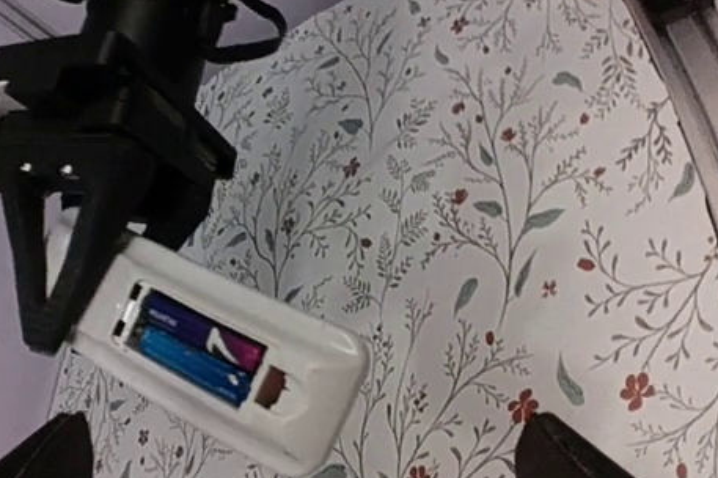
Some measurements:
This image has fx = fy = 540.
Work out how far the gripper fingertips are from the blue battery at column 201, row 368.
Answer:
approx 0.069 m
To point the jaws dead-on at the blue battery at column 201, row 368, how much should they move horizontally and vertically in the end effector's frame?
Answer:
left: 0.031 m, then down: 0.031 m
